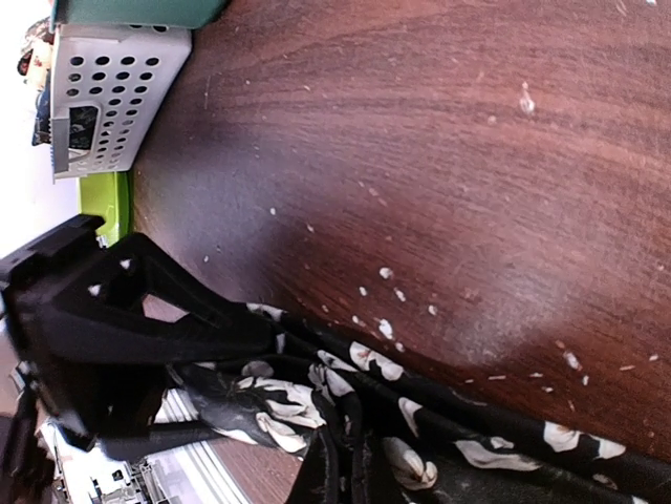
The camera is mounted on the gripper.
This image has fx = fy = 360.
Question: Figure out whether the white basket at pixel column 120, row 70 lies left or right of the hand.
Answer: left

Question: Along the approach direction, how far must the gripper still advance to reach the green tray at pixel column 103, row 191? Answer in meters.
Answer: 0.247

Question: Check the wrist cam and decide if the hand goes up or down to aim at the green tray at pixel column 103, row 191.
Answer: up

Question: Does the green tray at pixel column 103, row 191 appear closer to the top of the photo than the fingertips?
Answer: yes

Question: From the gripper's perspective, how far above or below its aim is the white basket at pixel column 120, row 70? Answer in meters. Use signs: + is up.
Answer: 0.118

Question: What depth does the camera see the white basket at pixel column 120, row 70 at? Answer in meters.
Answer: 0.164

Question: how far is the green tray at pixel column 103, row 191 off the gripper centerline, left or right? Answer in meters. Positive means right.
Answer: -0.251

